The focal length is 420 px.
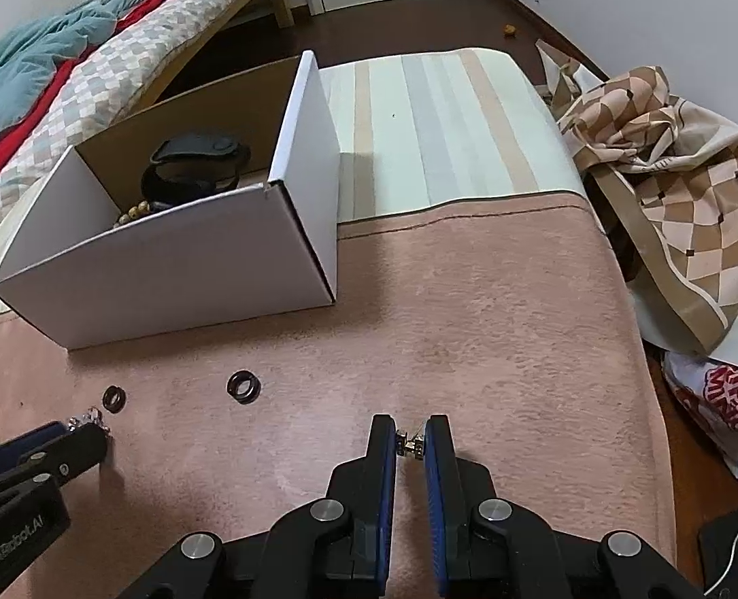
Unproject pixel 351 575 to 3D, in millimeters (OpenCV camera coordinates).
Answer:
(-4, 49, 64)

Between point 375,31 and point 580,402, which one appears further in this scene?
point 375,31

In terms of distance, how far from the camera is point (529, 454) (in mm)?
132

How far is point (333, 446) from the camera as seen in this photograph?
149mm

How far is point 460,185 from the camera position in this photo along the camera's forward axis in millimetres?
213

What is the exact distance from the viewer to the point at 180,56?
32.44 inches

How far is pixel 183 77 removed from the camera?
5.640 feet

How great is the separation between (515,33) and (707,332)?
1.467 meters

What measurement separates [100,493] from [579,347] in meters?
0.226

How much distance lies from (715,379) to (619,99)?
415mm

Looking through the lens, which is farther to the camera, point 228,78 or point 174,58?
point 174,58

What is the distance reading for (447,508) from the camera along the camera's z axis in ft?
0.260

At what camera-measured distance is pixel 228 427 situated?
0.162m

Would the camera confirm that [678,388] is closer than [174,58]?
Yes

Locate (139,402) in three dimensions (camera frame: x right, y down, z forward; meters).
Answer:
(-0.113, 0.048, 0.179)

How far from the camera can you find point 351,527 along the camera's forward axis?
0.075 metres

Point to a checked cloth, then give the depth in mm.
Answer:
(685, 199), 483 mm

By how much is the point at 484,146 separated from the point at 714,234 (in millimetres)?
457
